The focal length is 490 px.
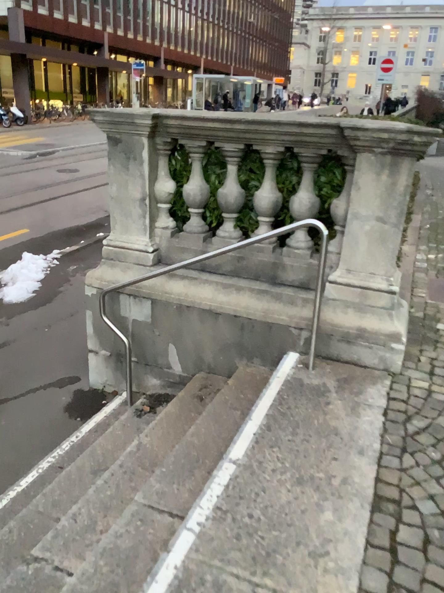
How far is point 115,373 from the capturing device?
3.86m

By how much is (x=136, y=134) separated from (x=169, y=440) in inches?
79.7

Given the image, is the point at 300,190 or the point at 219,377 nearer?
the point at 300,190

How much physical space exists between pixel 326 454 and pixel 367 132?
5.90 feet

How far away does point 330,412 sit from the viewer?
2551 mm

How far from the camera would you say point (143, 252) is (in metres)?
3.59

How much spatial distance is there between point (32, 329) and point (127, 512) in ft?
10.2

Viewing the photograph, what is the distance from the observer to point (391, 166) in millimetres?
2818

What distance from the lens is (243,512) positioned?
1901 millimetres

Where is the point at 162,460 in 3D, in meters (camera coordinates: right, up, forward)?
(-0.30, -0.87, 2.49)

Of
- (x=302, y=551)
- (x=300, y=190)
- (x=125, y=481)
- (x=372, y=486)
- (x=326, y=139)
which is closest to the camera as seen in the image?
(x=302, y=551)

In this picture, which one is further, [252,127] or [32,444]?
[32,444]

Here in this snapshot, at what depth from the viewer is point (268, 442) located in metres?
2.32

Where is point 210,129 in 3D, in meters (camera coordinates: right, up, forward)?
(-0.07, 1.05, 3.21)

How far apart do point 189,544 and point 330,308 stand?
1774mm

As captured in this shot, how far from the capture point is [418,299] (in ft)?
13.1

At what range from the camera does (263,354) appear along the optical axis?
10.9 ft

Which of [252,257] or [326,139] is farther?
[252,257]

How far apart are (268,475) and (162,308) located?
1703 mm

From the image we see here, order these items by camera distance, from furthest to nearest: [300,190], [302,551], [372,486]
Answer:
[300,190]
[372,486]
[302,551]

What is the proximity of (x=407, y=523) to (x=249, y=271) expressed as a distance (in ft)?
6.24

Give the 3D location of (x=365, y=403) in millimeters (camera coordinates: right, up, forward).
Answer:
(781, -611, 2643)

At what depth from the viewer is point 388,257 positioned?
3.00 m
